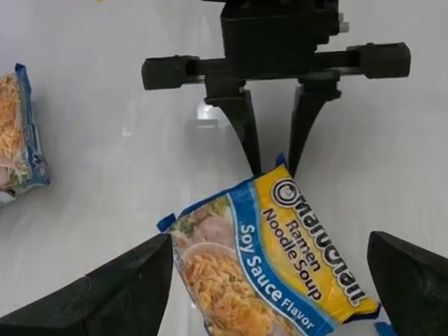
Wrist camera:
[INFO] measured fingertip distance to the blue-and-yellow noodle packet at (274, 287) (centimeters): 12.3
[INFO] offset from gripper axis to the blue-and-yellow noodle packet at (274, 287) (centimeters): 0.9 right, 8.1 down
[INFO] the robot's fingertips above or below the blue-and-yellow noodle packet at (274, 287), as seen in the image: above
